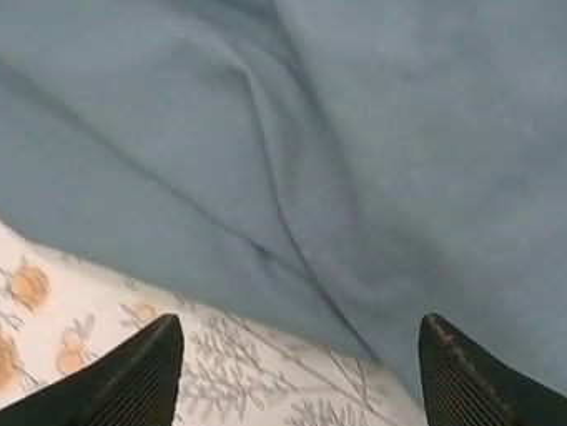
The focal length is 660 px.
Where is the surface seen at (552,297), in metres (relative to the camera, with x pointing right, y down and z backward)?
(0.081, 0.025, -0.193)

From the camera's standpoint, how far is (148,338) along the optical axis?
126mm

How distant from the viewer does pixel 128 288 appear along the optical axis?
0.895 ft

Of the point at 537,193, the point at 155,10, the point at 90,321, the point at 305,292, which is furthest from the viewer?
the point at 90,321

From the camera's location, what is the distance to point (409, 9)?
208 mm

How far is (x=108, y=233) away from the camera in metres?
0.248

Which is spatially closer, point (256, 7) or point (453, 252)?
point (453, 252)

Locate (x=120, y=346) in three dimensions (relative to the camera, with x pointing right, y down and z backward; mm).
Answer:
(-30, 25, -121)

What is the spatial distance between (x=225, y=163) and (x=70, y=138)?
7.4 cm

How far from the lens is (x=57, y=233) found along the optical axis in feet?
0.846

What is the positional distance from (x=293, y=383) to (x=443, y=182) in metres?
0.103

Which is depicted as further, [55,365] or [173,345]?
[55,365]

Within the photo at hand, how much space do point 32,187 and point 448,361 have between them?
0.203 meters

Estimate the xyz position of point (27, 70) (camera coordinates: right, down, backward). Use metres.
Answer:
(-0.093, -0.051, -0.242)

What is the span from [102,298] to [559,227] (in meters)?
0.183

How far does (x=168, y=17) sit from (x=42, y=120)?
0.256 feet

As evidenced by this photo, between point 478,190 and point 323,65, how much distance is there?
61mm

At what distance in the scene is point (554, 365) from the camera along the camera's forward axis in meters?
0.195

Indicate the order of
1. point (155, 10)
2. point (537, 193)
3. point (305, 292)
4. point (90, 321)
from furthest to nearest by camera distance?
point (90, 321) → point (155, 10) → point (305, 292) → point (537, 193)

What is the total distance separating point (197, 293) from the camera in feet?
0.776

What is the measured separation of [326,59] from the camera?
204 millimetres

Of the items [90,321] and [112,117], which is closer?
[112,117]

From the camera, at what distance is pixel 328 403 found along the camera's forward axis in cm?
24.5
